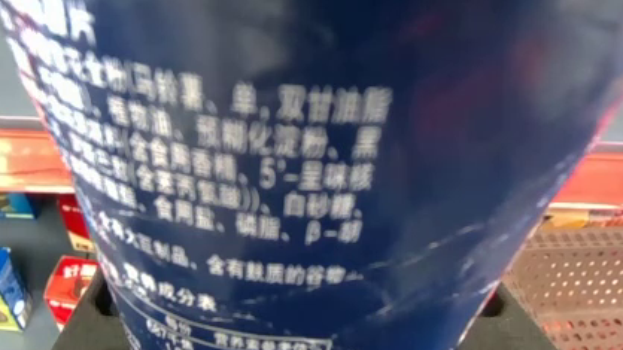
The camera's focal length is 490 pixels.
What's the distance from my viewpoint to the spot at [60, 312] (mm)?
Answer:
approximately 500 mm
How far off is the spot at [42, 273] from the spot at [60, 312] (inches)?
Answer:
approximately 4.6 in
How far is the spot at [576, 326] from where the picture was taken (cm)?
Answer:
approximately 41.9 cm
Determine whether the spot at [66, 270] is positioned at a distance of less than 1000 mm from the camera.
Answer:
yes
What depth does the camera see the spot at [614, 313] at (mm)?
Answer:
approximately 438 mm
